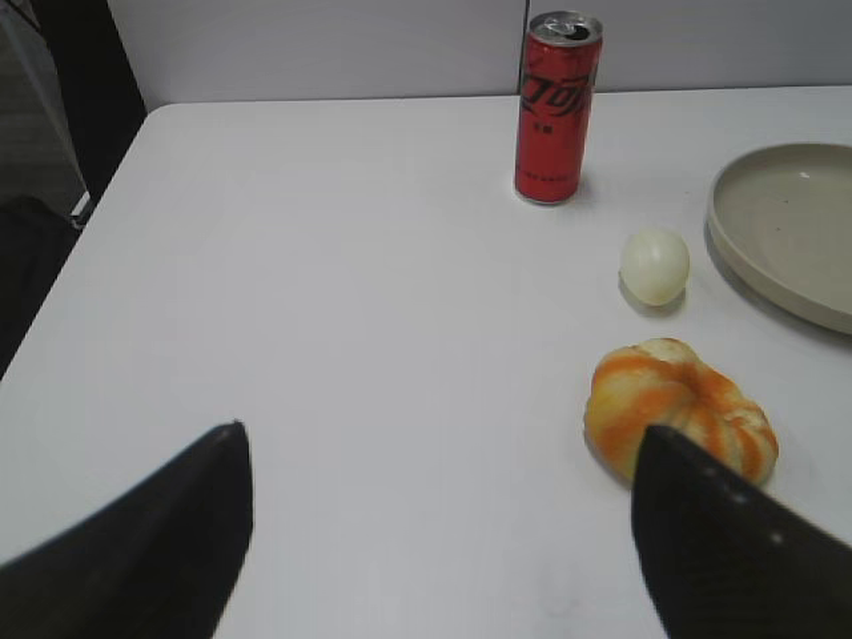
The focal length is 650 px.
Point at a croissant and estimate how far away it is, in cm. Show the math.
Position in the image: (679, 409)
Edges: (585, 412), (764, 412)
Span in the image = 764 - 585 = 179 px
Physical span ≈ 10.4 cm
Depth = focal length × physical span / span in the image = 650 × 10.4 / 179 = 37.8 cm
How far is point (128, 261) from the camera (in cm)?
53.1
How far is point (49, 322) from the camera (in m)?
0.486
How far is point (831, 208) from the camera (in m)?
0.544
